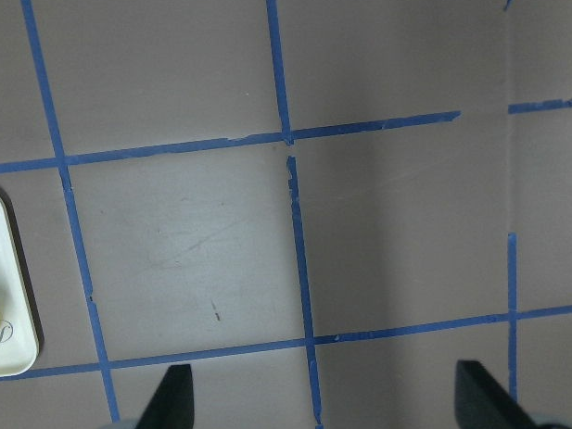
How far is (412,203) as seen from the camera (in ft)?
1.56

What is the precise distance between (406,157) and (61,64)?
1.213 feet

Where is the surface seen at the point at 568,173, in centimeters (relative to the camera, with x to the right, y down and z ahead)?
(31.4, -4.5, 47.5)

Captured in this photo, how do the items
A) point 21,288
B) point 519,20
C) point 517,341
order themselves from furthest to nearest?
1. point 517,341
2. point 21,288
3. point 519,20

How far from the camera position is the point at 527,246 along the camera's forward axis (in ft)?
1.60

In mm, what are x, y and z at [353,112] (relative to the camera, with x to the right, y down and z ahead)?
(71, -108, 454)

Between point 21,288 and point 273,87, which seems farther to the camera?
point 21,288

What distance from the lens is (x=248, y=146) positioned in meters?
0.46

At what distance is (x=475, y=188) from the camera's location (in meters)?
0.47

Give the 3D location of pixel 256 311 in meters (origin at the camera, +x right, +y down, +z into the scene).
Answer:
(-0.034, 0.112, 0.495)

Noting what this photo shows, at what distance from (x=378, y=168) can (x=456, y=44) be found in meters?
0.15

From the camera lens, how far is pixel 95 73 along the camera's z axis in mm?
439

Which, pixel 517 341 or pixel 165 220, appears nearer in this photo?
pixel 165 220

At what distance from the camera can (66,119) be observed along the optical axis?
447 mm

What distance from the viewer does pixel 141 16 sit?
43.0cm

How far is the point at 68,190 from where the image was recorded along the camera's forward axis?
46.1 cm

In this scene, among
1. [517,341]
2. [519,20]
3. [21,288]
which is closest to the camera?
[519,20]

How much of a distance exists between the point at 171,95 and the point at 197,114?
32mm

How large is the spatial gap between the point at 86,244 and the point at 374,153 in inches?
12.95

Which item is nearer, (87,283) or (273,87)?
(273,87)

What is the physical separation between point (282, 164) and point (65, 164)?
229 mm

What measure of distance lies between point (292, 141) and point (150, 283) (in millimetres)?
225

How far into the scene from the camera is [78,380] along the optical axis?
504mm
